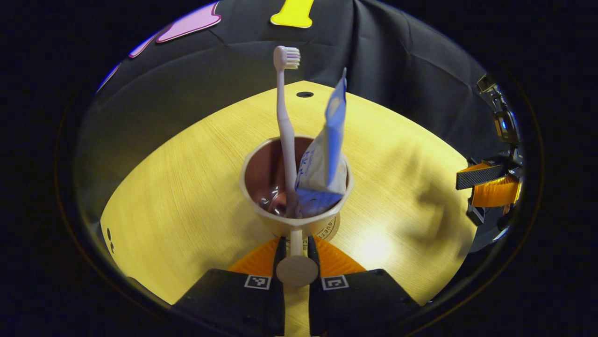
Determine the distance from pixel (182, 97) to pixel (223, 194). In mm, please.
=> The distance is about 329 millimeters.
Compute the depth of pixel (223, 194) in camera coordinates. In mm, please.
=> Maybe 214 millimeters.
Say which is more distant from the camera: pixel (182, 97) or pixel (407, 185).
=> I'd go with pixel (182, 97).
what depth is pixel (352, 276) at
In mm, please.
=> About 61 millimeters.
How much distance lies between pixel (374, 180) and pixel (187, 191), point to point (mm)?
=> Roughly 333 millimeters in a straight line.
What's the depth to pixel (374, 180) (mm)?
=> Depth: 227 millimeters.
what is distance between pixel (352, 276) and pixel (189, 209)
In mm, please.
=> It's about 255 millimeters.
